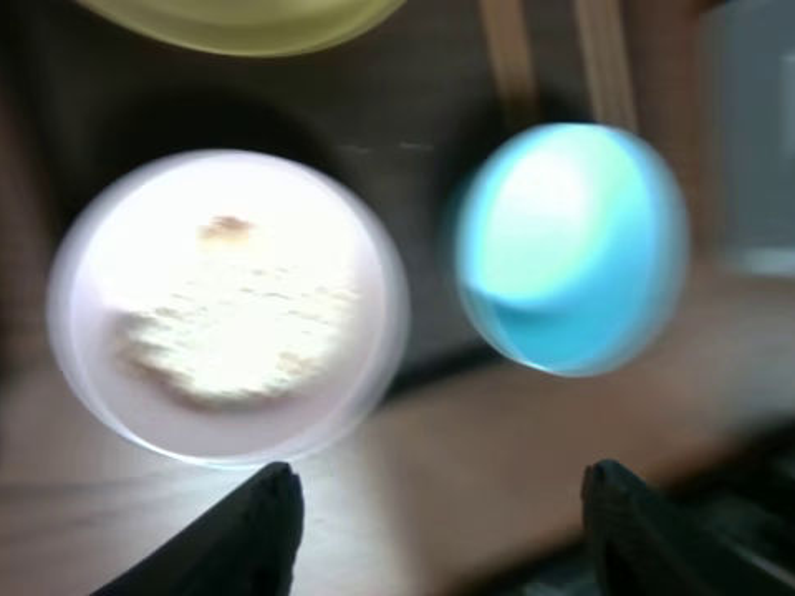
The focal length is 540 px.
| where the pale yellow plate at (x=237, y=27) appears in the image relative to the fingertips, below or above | above |
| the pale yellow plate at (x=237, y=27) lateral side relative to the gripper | left |
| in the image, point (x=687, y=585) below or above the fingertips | below |
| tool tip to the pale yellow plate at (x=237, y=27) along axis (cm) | 17.7 |
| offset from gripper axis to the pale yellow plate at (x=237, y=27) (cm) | 8.2 left / 7.6 up |
